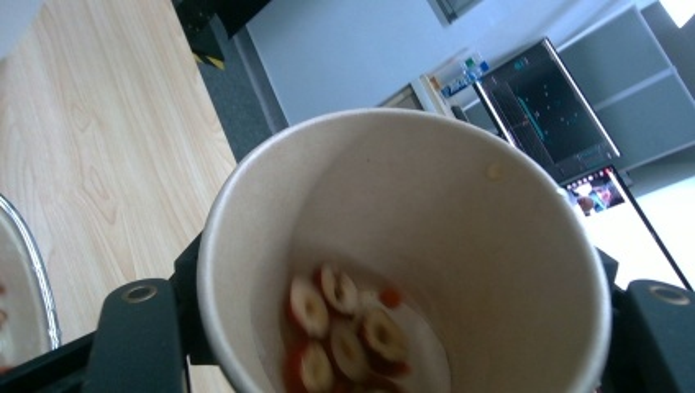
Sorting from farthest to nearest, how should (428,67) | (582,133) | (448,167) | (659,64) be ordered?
(659,64) → (582,133) → (428,67) → (448,167)

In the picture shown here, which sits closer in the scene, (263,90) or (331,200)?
(331,200)

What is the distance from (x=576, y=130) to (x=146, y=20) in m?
1.654

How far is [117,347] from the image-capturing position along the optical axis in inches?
2.07

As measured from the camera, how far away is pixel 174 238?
373 mm

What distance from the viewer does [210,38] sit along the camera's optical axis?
1.639m

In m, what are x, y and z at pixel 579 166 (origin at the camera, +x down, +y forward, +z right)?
(-0.130, 1.536, 1.011)

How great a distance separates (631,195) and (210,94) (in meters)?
1.774

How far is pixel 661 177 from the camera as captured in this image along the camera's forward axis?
2303 millimetres

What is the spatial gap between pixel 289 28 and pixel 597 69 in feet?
5.016

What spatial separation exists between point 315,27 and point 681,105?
1.716 meters

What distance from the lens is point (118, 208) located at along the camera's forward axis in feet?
1.114

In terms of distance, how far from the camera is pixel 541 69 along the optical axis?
1.592 metres

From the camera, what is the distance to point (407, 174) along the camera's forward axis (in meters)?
0.100

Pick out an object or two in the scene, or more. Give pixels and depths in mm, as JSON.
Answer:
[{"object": "tilted paper cup", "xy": [459, 203], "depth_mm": 97}, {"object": "steel bowl", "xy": [33, 277], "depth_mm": 162}]

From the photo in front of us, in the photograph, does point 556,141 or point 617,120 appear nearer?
point 556,141

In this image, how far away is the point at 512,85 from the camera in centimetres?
164.0

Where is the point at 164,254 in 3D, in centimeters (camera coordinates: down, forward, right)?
(5.9, 35.5, -18.2)
